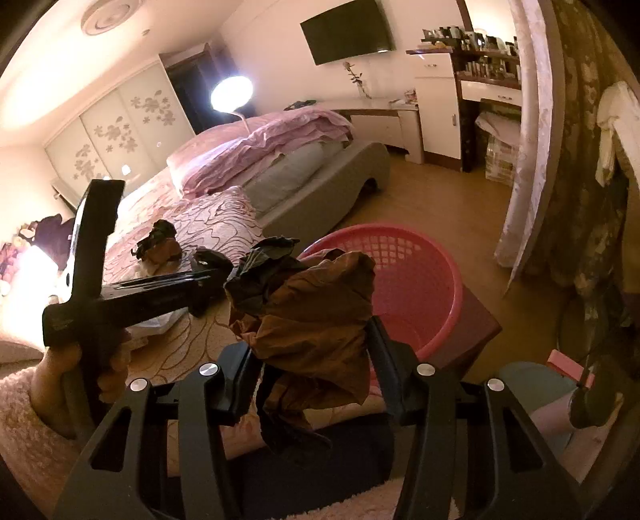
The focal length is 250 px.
- does pixel <319, 84> exceed 300 cm in distance from the camera
(Y/N)
- N
- Need depth of pixel <415, 395> from the camera. A rough figure will do.
- 7 cm
- If I'm looking through this camera, how far away is pixel <146, 147>? A rough figure will do.
- 274 cm
- From this vantage point, how far off is pixel <325, 176>? A rough figure will do.
- 111 cm
- Which is closest to the camera between pixel <123, 380> and pixel <435, 297>?
- Pixel <123, 380>
